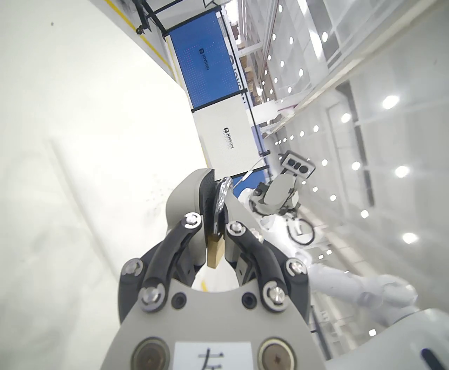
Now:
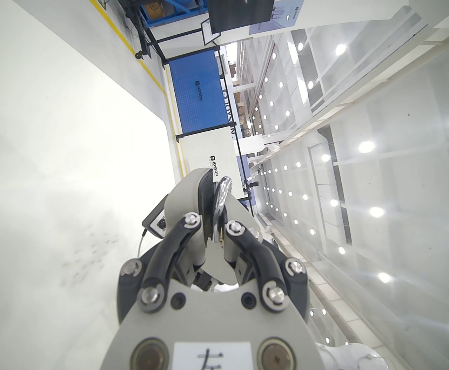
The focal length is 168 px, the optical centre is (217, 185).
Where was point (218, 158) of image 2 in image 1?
[232, 130]
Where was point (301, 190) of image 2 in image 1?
[319, 156]
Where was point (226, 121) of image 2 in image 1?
[236, 89]
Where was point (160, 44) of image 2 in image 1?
[158, 15]
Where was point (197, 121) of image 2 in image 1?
[206, 92]
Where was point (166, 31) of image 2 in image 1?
[163, 1]
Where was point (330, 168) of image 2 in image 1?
[350, 129]
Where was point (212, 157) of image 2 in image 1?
[226, 129]
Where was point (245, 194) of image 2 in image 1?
[263, 163]
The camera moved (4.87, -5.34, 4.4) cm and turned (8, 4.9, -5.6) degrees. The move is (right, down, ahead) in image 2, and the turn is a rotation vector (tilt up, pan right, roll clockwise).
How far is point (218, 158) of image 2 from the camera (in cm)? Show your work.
Same point in image 1: (232, 130)
Lens distortion: small
With the camera's turn undone = (232, 130) rotated by (-8, -4.9, 5.6) degrees = (221, 156)
Parallax in x = 221 - 218 = 3 px, too small to triangulate
Depth: about 318.9 cm
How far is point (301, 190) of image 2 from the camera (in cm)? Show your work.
Same point in image 1: (319, 156)
Lens distortion: small
With the camera's turn undone = (319, 156) rotated by (-8, -4.9, 5.6) degrees = (300, 189)
Parallax in x = 300 - 301 = -1 px, too small to triangulate
Depth: about 562.0 cm
